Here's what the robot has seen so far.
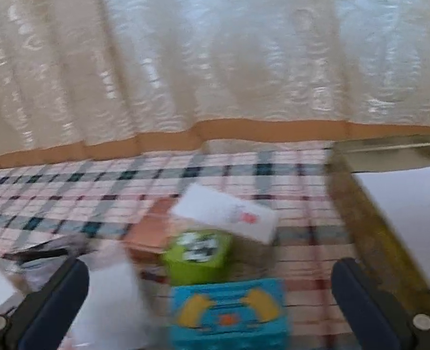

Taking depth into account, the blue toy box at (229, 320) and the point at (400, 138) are 26.0 cm apart.
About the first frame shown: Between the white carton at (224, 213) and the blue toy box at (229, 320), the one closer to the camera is the blue toy box.
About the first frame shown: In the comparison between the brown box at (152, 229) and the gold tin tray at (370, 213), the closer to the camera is the gold tin tray.
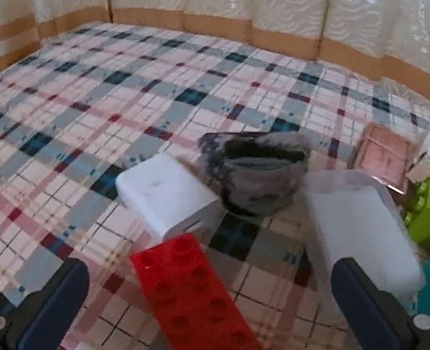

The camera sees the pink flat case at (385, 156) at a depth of 18.7 cm.
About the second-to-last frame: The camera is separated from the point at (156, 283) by 20.4 cm.
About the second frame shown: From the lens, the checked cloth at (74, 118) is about 21.8 cm away.
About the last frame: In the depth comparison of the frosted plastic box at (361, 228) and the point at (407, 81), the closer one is the frosted plastic box at (361, 228).
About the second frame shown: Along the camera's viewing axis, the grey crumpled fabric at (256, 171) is 14.9 cm out.
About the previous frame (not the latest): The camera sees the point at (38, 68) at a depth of 34.8 cm.
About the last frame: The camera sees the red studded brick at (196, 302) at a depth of 10.8 cm.
